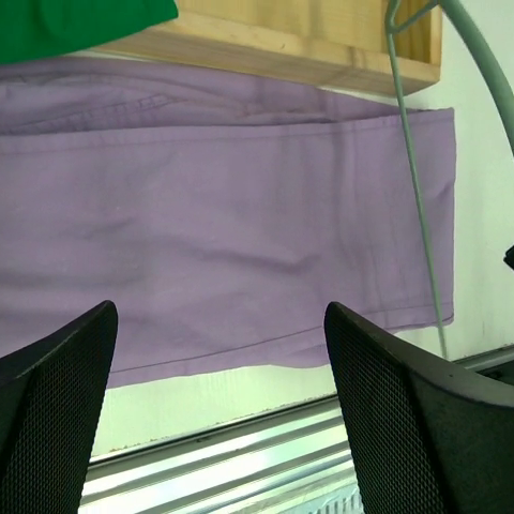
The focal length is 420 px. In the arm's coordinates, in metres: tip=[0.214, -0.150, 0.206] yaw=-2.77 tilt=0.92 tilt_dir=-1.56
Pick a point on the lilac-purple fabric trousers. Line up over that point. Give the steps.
Lilac-purple fabric trousers: at (217, 202)
Spot straight below the gripper: (123, 276)
Offset right in the picture ~ 0.076 m
Offset up in the picture ~ 0.056 m
Picture right, in the arm's axes = (cos(yaw), sin(yaw)) = (cos(-2.77), sin(-2.77)) = (-0.932, -0.363)
Picture up, in the arm's axes = (-sin(yaw), cos(yaw)) = (0.363, -0.932)
Move = offset right * picture right + offset up * picture up = 0.076 * (-0.932, -0.363) + 0.056 * (0.363, -0.932) = (-0.051, -0.080) m
New position = tip + move = (0.214, -0.150) + (-0.051, -0.080) = (0.163, -0.230) m
Distance to move = sqrt((-0.051)**2 + (-0.080)**2) = 0.095 m
Lined up already (within 0.02 m)? 0.095 >= 0.02, so no
